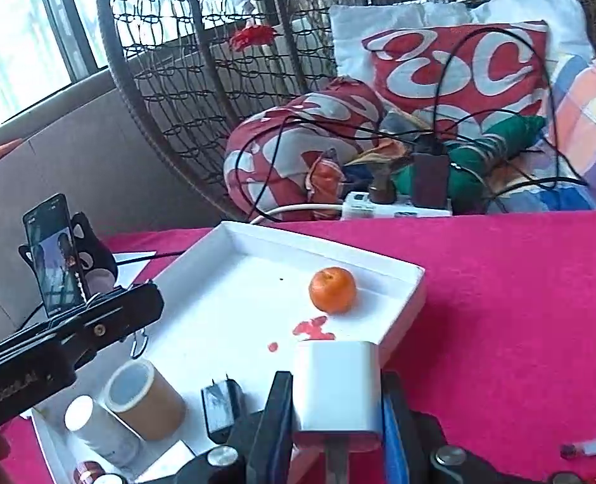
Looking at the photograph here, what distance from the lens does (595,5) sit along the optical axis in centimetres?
51.4

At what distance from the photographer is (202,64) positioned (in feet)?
2.179

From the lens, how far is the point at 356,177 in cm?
51.6

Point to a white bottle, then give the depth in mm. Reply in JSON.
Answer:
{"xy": [99, 429], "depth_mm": 237}

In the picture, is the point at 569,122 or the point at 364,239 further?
the point at 569,122

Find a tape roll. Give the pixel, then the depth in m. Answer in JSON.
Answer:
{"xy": [144, 400], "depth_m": 0.251}

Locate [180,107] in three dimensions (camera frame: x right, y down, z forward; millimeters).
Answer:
(-196, -225, 602)

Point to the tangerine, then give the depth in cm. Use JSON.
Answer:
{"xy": [334, 289], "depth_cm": 31.4}

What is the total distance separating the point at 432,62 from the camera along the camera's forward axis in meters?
0.677

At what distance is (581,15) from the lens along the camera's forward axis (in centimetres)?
53.6

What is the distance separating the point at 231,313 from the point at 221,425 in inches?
5.47

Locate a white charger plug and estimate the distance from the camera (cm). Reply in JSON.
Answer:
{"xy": [337, 397], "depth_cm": 9.9}

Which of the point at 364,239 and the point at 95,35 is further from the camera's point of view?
the point at 95,35

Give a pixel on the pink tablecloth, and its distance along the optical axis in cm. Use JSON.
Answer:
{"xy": [593, 308], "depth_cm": 23.2}

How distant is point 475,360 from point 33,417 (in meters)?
0.387

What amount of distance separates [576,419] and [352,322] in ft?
0.620

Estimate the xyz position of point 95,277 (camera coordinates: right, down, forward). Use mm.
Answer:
(-250, 38, 432)

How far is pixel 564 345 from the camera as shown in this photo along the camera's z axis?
0.728ft

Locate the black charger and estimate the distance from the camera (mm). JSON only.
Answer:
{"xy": [221, 410], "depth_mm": 254}

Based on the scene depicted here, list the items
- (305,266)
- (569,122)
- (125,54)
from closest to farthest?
(305,266), (569,122), (125,54)

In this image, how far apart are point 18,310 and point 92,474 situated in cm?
40.6

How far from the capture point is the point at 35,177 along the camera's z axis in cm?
53.4

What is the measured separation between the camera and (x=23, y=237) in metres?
0.518
